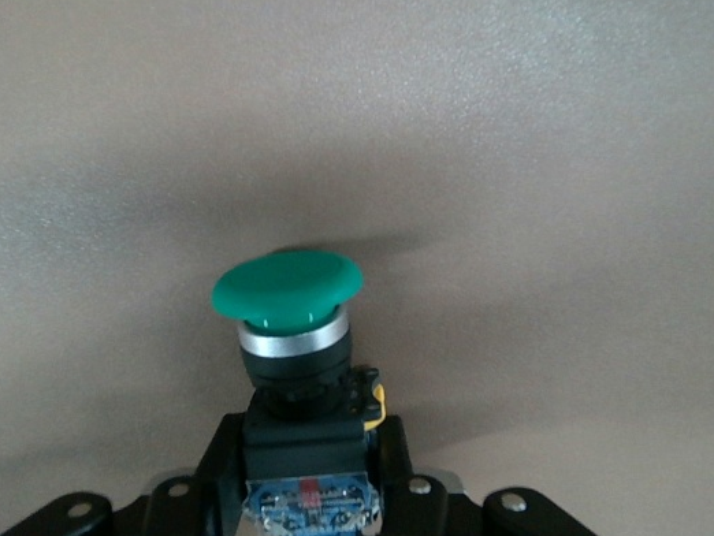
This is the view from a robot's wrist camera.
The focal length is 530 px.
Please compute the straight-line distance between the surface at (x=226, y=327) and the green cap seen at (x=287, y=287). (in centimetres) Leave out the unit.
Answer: 3.4
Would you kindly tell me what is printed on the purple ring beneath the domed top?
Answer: The ring is silver, not purple, and no print is visible.
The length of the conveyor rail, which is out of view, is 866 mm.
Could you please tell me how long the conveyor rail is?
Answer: It is 866 mm long.
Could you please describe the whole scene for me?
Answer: A device with a rounded, mushroom-like top sits above a black body, with dark gripper-like parts spreading out to either side at the bottom edge. Below the body is a clear, bluish section with a small red patch, and a bit of yellow shows at the side. The background is a plain, greyish-beige surface with soft shadows.
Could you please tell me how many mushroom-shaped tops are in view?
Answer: There is one mushroom-shaped top.
